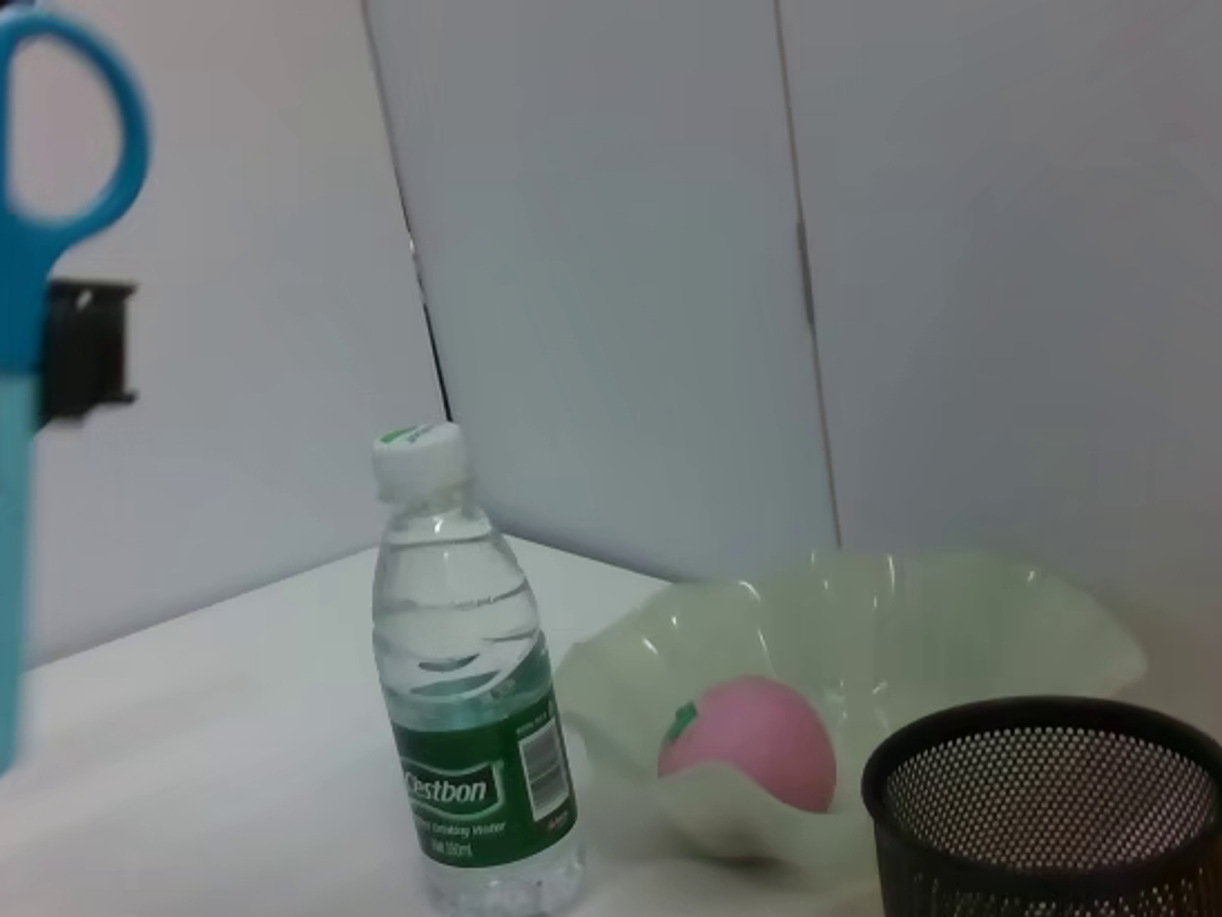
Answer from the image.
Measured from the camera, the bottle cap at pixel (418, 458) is 17 inches away.
